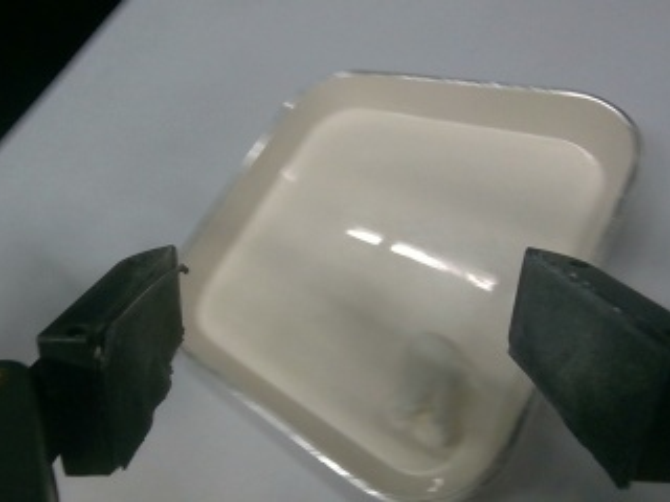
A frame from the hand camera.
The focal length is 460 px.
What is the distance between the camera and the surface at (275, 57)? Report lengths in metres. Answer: Somewhere near 0.287 metres.
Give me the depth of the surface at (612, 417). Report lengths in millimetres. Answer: Roughly 74 millimetres from the viewpoint.
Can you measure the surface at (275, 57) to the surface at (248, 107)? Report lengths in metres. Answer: Close to 0.042 metres.
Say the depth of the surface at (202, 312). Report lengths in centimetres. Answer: Roughly 20.3 centimetres.
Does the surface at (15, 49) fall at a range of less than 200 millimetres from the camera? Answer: no
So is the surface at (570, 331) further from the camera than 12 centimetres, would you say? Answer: no
